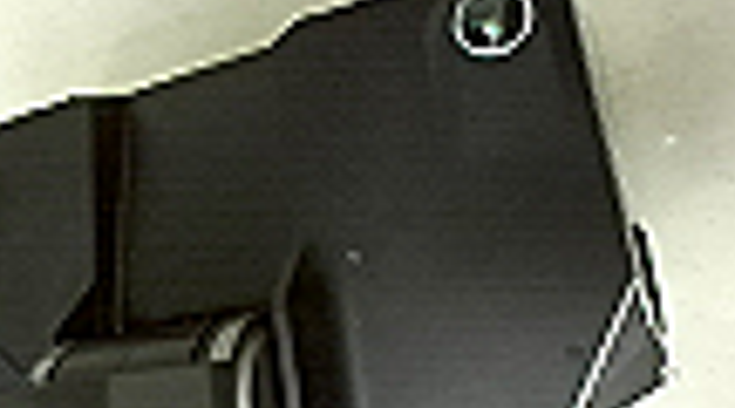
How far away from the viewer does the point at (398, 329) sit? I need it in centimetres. 42.3 centimetres
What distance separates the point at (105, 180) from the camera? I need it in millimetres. 556 millimetres
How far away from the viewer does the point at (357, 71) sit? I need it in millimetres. 471 millimetres
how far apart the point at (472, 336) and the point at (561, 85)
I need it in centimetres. 17.9 centimetres
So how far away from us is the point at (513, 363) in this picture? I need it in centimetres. 40.3 centimetres
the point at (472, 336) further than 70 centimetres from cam no
